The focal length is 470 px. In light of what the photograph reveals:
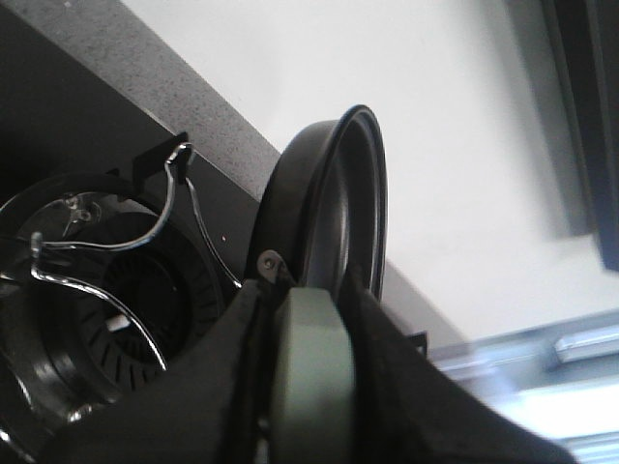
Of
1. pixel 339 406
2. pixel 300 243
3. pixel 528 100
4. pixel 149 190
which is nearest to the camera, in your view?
pixel 339 406

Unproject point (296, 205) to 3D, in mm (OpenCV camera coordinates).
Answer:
(-5, -2, 156)

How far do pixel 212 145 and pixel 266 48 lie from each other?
0.11 meters

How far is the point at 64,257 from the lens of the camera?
0.708 feet

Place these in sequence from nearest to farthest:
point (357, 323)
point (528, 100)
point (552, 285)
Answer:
point (357, 323) < point (528, 100) < point (552, 285)

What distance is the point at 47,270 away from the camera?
0.20 metres

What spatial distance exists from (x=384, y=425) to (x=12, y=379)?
21.6 cm

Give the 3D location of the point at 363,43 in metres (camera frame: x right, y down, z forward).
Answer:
(0.050, -0.160, 0.453)

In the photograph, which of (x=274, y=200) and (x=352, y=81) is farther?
(x=352, y=81)

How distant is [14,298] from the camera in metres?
0.23

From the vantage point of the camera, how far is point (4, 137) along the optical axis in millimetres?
271

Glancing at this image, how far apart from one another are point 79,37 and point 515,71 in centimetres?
40.3

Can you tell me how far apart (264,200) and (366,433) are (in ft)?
0.32

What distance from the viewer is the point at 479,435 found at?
61 mm

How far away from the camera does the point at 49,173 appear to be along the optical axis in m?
0.29

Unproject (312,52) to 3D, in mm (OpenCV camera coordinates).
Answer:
(3, -153, 461)

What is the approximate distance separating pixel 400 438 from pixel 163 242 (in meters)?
0.26

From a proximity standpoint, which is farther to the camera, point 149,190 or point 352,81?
point 352,81

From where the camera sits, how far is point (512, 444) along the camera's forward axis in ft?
0.20

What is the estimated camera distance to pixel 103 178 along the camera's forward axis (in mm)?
302

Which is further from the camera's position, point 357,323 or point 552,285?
point 552,285

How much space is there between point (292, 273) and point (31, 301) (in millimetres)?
164

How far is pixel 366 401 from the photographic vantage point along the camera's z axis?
82 mm
